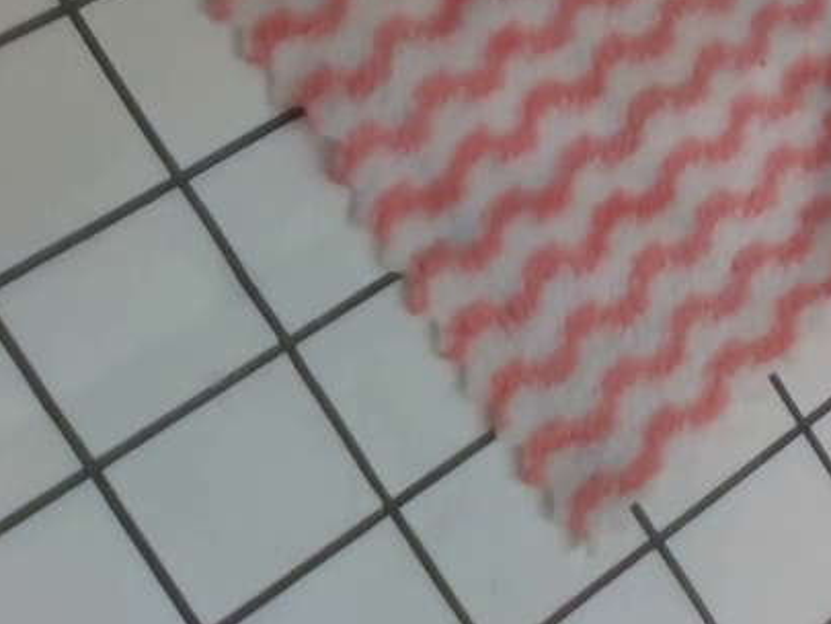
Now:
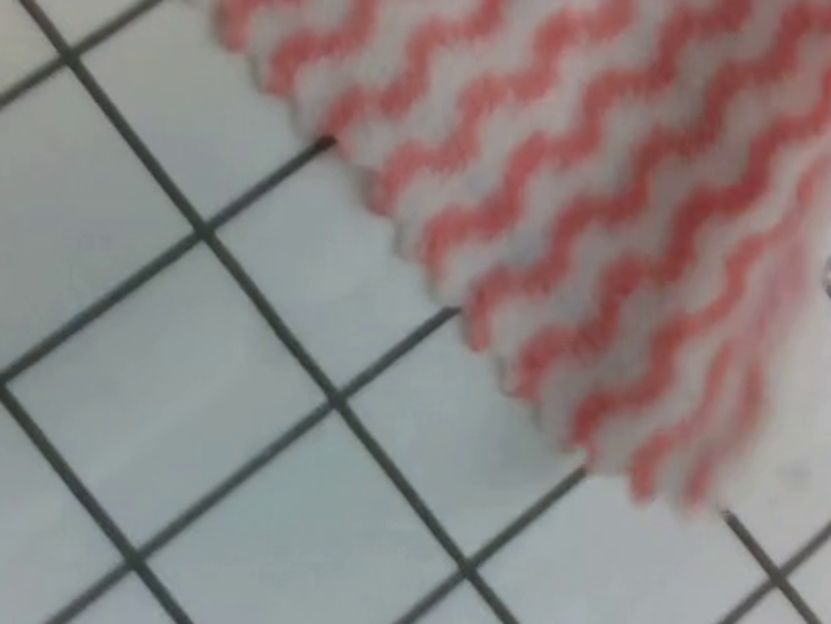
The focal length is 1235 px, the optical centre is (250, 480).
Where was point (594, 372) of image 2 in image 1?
[515, 344]
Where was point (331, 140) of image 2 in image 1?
[301, 111]
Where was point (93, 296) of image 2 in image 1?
[73, 225]
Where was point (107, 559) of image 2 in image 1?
[67, 465]
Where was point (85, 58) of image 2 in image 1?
[84, 11]
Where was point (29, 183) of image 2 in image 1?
[23, 116]
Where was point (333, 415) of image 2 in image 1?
[283, 357]
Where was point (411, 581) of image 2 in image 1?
[341, 513]
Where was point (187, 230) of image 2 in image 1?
[165, 176]
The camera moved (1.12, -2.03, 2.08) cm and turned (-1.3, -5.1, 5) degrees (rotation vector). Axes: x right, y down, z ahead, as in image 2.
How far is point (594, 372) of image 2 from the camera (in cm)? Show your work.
Match in image 1: (515, 344)
Lens distortion: small
Corrected for the turn = (515, 344) rotated by (1.3, 5.1, -5) degrees = (619, 284)
Parallax in y = 284 - 372 = -88 px
Pixels from centre = 284 - 480 = -196 px
Depth = (focal length × move down - pixels from centre × move ahead) / parallax = (1235 × (-2.03) - (-196) × 2.08) / (-88) = (-2507.05 - (-407.68)) / (-88) = -2099.37 / (-88) = 23.9 cm
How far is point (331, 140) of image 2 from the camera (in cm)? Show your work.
Match in image 1: (301, 111)
Lens distortion: small
Corrected for the turn = (301, 111) rotated by (1.3, 5.1, -5) degrees = (378, 70)
Parallax in y = 70 - 140 = -70 px
Pixels from centre = 70 - 480 = -410 px
Depth = (focal length × move down - pixels from centre × move ahead) / parallax = (1235 × (-2.03) - (-410) × 2.08) / (-70) = (-2507.05 - (-852.8)) / (-70) = -1654.25 / (-70) = 23.6 cm
